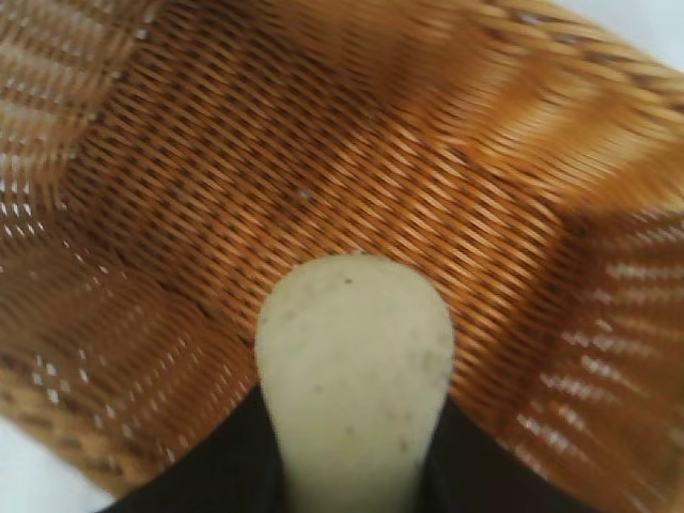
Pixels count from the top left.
Checking: how far is the point at [154, 120] from my camera right now in centimeters?
=> 25.0 centimeters
I want to know how far the point at [482, 279] is from the camera. [centimeters]
=> 24.3 centimeters
Need depth of the point at [300, 73] from the camera. [centimeters]
=> 24.8 centimeters
Does the point at [183, 227] or the point at [456, 485] sit farther from the camera?
=> the point at [183, 227]
Checking: how far is the point at [481, 249] from my camera right now in centimeters?
=> 24.4 centimeters
